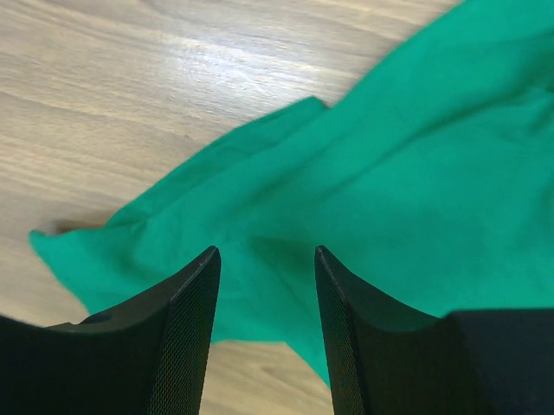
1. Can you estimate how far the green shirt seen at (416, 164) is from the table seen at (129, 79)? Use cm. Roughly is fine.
Approximately 17 centimetres.
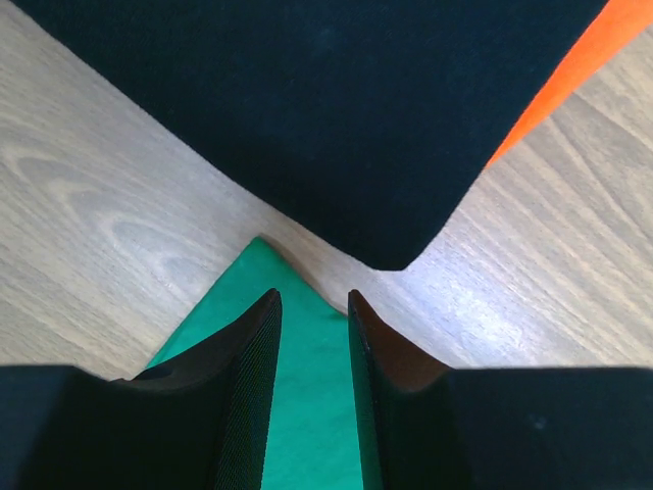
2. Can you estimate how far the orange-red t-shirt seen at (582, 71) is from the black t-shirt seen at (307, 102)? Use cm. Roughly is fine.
Approximately 11 centimetres.
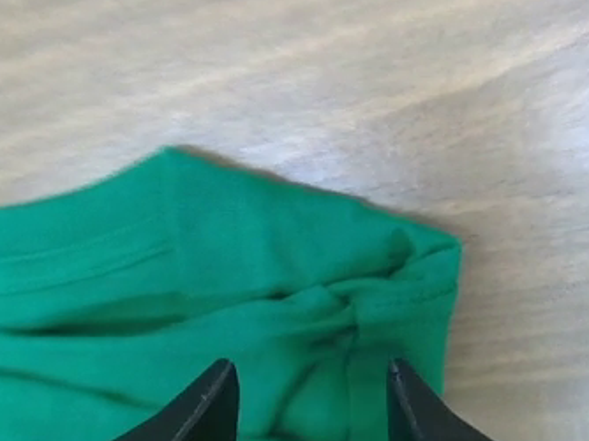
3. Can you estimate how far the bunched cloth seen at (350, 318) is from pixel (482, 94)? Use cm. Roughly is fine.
Approximately 6 centimetres.
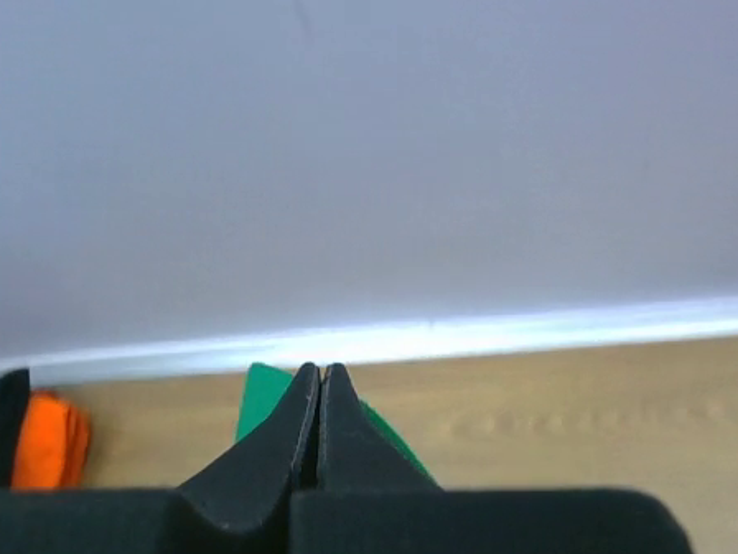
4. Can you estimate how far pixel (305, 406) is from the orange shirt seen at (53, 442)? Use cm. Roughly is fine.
Approximately 56 centimetres.
